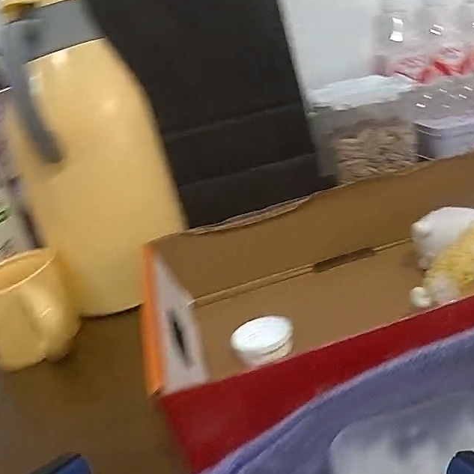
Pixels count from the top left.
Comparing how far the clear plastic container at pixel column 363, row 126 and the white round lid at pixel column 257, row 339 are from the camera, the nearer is the white round lid.
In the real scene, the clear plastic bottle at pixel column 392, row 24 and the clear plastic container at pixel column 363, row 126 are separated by 19 cm, point to point.
